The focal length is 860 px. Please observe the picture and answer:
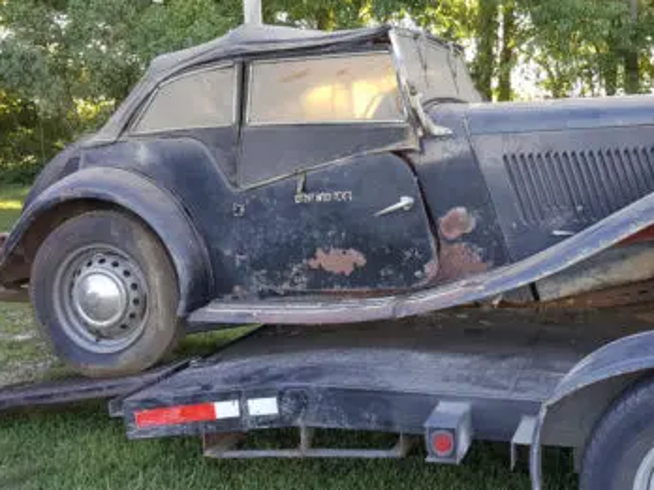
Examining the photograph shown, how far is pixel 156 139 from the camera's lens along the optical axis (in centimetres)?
464

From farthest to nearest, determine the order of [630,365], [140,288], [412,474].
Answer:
[140,288] > [412,474] > [630,365]

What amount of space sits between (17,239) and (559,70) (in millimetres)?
11449

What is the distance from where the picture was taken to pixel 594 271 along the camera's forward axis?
3.69 meters

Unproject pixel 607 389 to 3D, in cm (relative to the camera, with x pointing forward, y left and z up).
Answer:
(284, -95, -49)

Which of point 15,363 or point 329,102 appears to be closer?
point 329,102

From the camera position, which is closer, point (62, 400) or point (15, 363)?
point (62, 400)

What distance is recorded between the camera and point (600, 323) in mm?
4265

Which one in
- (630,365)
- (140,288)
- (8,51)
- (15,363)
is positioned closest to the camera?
(630,365)

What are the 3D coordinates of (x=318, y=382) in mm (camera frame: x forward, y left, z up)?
(3447, 30, -545)

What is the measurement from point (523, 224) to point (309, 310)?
1.09m

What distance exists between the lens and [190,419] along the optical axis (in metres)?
3.52

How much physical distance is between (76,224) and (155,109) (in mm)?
730

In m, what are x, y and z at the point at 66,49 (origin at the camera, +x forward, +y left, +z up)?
(14.98, 4.38, 3.32)

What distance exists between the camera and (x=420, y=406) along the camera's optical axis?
325 centimetres

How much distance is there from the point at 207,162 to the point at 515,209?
5.23 ft

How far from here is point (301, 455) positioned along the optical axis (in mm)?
3467

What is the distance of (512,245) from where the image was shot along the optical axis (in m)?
4.00

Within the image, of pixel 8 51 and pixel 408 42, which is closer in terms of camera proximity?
pixel 408 42

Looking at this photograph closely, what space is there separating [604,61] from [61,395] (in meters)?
13.2

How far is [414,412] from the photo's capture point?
3.25m

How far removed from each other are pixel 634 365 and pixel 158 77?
3.04m

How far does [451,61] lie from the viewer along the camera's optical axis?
512 centimetres
